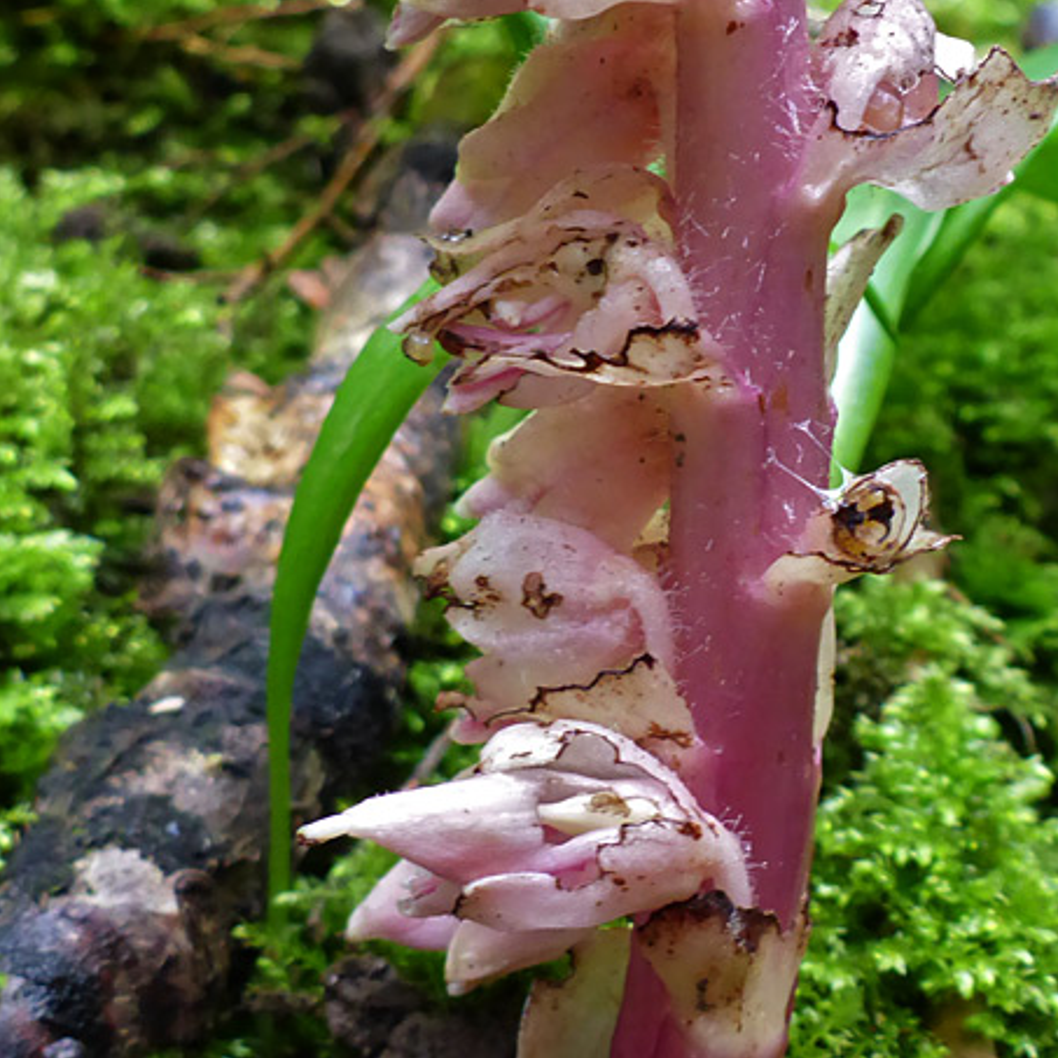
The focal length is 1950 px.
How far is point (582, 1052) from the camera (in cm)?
13.3
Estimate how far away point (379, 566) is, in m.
0.182
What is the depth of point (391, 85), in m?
0.253
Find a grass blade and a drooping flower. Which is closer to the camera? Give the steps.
Grass blade: at (314, 557), depth ~ 14.5 cm
Drooping flower: at (536, 851), depth ~ 11.6 cm
Comparison: 11.6 < 14.5
Answer: drooping flower
